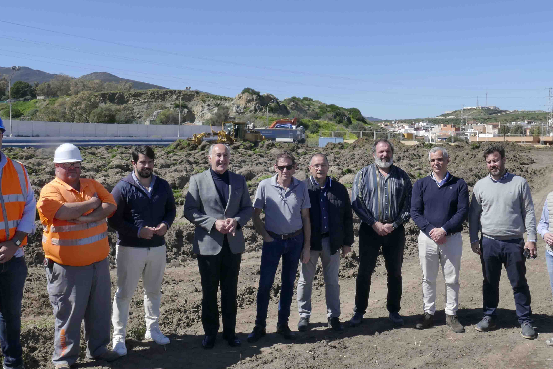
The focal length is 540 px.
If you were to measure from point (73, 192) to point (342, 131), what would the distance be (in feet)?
243

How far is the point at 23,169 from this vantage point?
4318 mm

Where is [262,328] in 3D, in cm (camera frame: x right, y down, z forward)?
(-13, 141, 538)

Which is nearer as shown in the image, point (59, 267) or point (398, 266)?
point (59, 267)

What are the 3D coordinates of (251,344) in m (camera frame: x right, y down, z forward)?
(-0.23, 1.52, 5.24)

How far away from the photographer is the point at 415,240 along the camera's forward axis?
1013cm

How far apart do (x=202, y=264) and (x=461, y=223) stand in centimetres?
256

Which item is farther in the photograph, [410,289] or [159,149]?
[159,149]

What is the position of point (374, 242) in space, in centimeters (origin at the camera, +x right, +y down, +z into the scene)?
(101, 60, 562)

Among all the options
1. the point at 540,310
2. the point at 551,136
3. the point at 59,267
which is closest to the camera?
the point at 59,267

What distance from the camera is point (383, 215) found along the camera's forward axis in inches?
215

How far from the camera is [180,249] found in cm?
917

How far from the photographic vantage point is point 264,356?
488 centimetres

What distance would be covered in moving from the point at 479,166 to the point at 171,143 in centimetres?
3459

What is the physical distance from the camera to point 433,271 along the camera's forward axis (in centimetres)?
554

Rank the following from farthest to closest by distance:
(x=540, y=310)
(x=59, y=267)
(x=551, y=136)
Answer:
(x=551, y=136) → (x=540, y=310) → (x=59, y=267)

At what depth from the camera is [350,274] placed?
26.7 ft

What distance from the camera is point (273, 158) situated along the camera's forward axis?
94.6ft

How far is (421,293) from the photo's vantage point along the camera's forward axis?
6999mm

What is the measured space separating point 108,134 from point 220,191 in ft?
172

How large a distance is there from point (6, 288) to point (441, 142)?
43801mm

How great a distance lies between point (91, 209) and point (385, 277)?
15.7 feet

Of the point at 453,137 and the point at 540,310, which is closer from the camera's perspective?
the point at 540,310
